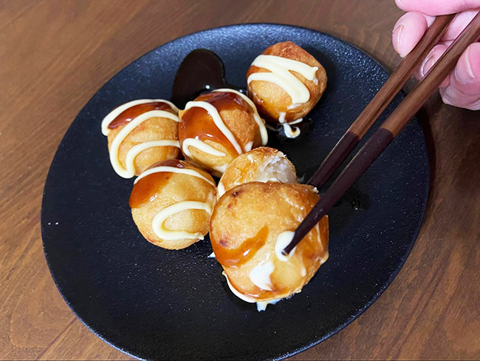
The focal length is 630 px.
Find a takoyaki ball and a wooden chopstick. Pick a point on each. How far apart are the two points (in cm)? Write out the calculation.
Takoyaki ball: at (266, 238), depth: about 23.9 cm
Wooden chopstick: at (379, 101), depth: about 26.2 cm
Gap in the image plane: about 7.3 cm
Depth gap = 26.2 - 23.9 = 2.3 cm
Distance = sqrt(gap in the image plane^2 + depth gap^2) = sqrt(7.3^2 + 2.3^2) = 7.7 cm
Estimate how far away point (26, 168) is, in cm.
34.0
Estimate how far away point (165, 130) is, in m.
0.30
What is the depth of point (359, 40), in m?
0.34
